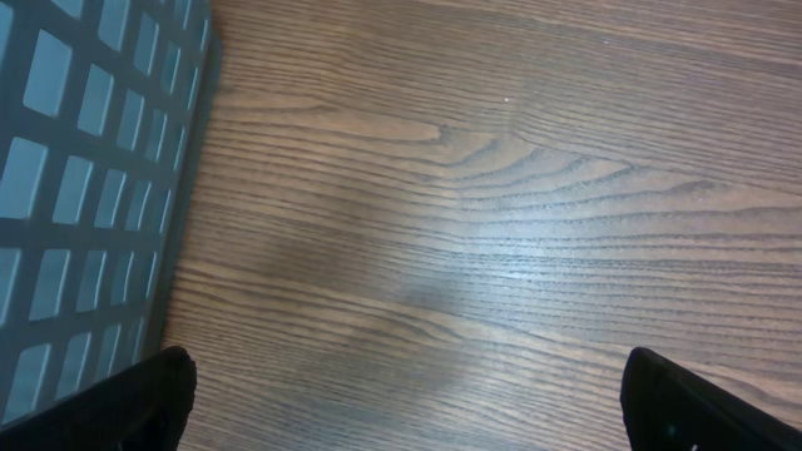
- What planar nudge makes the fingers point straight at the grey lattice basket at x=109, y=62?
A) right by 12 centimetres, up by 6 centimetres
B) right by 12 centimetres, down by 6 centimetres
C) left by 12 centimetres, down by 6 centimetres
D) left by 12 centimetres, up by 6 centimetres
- D
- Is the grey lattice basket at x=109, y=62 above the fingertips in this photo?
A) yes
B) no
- A
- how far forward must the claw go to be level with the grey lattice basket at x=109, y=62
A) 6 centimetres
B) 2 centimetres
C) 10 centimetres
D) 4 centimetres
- C
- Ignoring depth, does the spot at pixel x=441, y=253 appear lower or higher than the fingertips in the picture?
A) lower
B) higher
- B
